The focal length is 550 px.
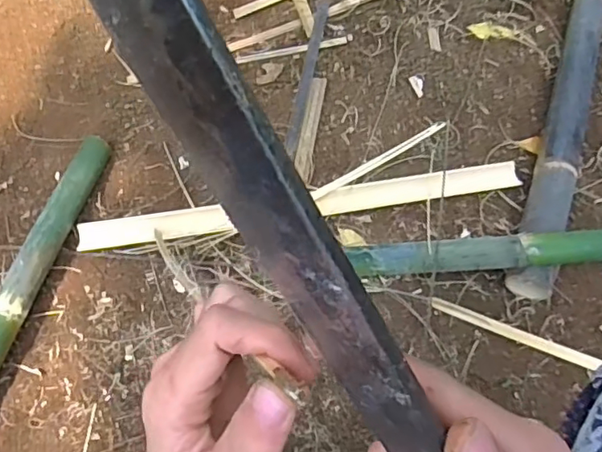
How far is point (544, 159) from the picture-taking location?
951 millimetres

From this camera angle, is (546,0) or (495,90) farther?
(546,0)

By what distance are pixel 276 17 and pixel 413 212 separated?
500 millimetres

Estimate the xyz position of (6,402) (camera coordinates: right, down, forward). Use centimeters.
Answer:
(-43.0, 25.7, 78.6)

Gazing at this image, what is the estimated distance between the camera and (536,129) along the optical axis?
103.0cm

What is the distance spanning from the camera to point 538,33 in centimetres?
116.7

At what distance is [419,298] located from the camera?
0.860m

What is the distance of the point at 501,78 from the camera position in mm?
1099

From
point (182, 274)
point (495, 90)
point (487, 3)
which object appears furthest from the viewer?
point (487, 3)

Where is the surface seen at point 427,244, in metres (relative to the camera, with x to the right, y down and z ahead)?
(0.187, 0.026, 0.850)

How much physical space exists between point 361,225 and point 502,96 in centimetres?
40.5

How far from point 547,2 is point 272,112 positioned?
26.20 inches

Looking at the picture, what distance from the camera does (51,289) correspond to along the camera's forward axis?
0.870m

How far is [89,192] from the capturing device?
0.939m

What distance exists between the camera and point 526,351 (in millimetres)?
845

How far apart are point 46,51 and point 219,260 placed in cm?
65.1

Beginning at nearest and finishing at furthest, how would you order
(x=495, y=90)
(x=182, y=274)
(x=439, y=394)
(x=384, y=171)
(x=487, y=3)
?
(x=439, y=394) → (x=182, y=274) → (x=384, y=171) → (x=495, y=90) → (x=487, y=3)

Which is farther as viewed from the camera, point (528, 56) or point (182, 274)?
point (528, 56)

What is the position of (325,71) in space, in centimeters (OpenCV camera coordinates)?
(4.7, -29.7, 104.5)

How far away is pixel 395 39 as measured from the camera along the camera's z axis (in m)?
1.086

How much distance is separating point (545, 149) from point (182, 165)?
0.625 m

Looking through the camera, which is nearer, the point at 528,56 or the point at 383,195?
the point at 383,195

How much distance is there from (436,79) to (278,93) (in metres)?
0.308
